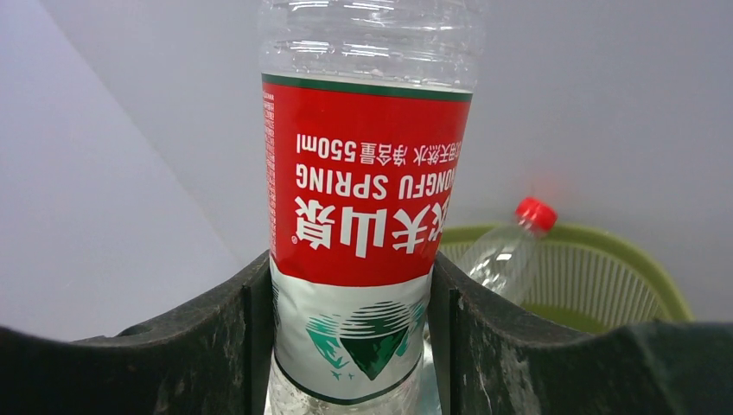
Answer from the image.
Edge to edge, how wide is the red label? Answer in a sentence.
The red label is approximately 0.051 m in width.
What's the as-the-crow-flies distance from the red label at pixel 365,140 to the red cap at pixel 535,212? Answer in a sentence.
Between the red label at pixel 365,140 and the red cap at pixel 535,212, the distance is 0.258 m.
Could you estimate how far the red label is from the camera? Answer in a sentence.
In this image, the depth of the red label is roughly 0.089 m.
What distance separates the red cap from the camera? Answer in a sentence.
The red cap sits 0.307 m from the camera.
